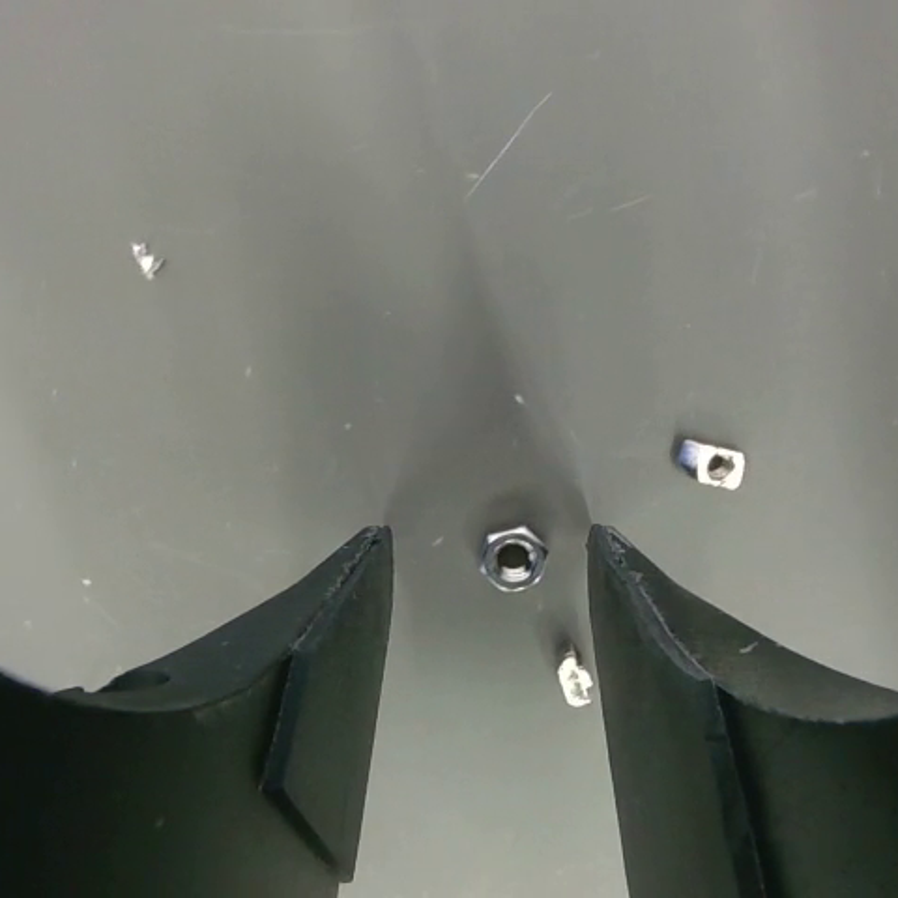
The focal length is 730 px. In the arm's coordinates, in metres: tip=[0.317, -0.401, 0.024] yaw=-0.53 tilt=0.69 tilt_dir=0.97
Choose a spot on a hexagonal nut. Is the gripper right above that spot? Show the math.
Hexagonal nut: at (513, 552)
Where the gripper would land: (486, 536)
Gap right in the image ≈ 0.006 m
Gap up in the image ≈ -0.004 m
Image right, in the arm's axes = (cos(yaw), sin(yaw)) = (cos(-0.53), sin(-0.53)) = (0.863, -0.506)
Image up, in the arm's axes = (-sin(yaw), cos(yaw)) = (0.506, 0.863)
Move = gap right · image right + gap up · image up = 0.006 · (0.863, -0.506) + (-0.004) · (0.506, 0.863) = (0.003, -0.006) m
Target = tip + move = (0.317, -0.401) + (0.003, -0.006) = (0.320, -0.407) m
Length of the move = √(0.003² + (-0.006)²) = 0.007 m
Lined up (within 0.02 m)? 0.007 < 0.02, so yes
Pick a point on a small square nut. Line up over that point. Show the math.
Small square nut: at (717, 466)
Where the gripper would land: (486, 536)
Gap right in the image ≈ 0.048 m
Gap up in the image ≈ 0.014 m
Image right, in the arm's axes = (cos(yaw), sin(yaw)) = (cos(-0.53), sin(-0.53)) = (0.863, -0.506)
Image up, in the arm's axes = (-sin(yaw), cos(yaw)) = (0.506, 0.863)
Move = gap right · image right + gap up · image up = 0.048 · (0.863, -0.506) + 0.014 · (0.506, 0.863) = (0.049, -0.012) m
Target = tip + move = (0.317, -0.401) + (0.049, -0.012) = (0.366, -0.413) m
Length of the move = √(0.049² + (-0.012)²) = 0.050 m
Already lined up (within 0.02 m)? 0.050 ≥ 0.02, so no
